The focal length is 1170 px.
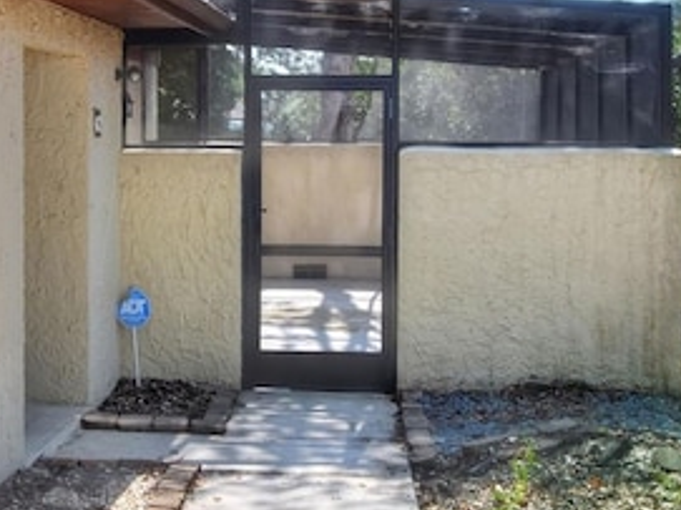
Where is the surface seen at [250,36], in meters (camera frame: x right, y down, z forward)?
(-0.74, -1.79, 9.47)

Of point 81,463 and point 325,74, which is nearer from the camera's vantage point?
point 81,463

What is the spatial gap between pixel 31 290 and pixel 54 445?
4.70 ft

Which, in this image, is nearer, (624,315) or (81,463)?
(81,463)

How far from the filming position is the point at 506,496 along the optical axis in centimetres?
670

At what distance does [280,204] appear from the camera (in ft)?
31.2

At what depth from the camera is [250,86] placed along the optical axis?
31.1 feet

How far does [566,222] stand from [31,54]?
14.5 feet

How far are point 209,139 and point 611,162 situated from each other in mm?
3246

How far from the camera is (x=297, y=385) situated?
9.63 m

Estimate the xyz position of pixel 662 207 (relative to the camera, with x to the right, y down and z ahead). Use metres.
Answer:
(2.53, -0.39, 9.65)

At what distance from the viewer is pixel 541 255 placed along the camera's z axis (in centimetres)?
967

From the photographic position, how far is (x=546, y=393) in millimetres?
9514

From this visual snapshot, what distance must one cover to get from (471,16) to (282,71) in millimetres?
1651

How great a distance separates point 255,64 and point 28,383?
3.13m

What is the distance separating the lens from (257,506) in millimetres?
6560

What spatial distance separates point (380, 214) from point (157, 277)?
1896 millimetres

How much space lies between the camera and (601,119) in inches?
400

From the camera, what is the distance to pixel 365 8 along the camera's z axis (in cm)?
962

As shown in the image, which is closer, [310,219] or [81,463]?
[81,463]

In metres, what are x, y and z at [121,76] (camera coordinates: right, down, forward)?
(-1.80, -1.47, 9.49)
